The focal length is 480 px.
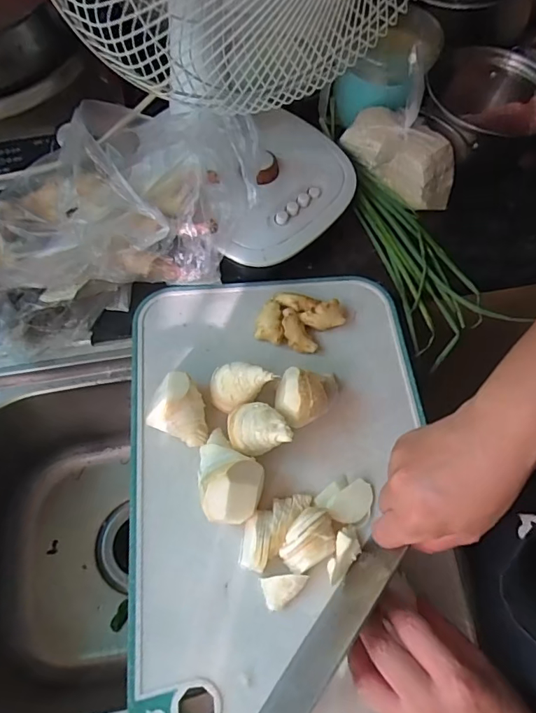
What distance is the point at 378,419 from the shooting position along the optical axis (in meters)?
0.455

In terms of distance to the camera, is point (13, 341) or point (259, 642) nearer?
point (259, 642)

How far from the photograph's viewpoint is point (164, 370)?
1.537ft

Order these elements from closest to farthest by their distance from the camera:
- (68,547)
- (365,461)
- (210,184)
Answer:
(365,461), (210,184), (68,547)

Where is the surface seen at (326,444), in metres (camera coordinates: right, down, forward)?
(0.055, 0.082, 0.443)

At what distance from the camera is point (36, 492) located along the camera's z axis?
0.576 meters

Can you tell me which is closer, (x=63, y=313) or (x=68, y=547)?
(x=63, y=313)

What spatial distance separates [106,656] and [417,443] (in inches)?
16.37

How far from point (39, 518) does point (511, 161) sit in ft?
2.394

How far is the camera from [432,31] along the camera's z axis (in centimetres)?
59.3

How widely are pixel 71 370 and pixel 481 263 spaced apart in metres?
0.477

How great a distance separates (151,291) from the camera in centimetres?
50.2

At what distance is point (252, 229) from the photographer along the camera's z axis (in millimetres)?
501

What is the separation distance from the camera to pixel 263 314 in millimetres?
484

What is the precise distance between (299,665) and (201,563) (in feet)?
0.353

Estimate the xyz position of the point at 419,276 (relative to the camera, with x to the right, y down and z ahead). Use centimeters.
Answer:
(16.7, -8.8, 53.0)

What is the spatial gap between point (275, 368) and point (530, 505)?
24.5cm

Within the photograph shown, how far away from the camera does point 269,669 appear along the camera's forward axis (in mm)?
358

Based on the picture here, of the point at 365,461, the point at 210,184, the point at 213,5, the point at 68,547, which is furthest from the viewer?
the point at 68,547

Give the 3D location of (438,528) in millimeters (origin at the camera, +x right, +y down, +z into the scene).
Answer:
(109, 110, 302)

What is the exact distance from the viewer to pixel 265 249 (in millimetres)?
498

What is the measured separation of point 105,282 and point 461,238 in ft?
1.337

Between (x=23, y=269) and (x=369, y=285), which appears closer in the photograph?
(x=23, y=269)
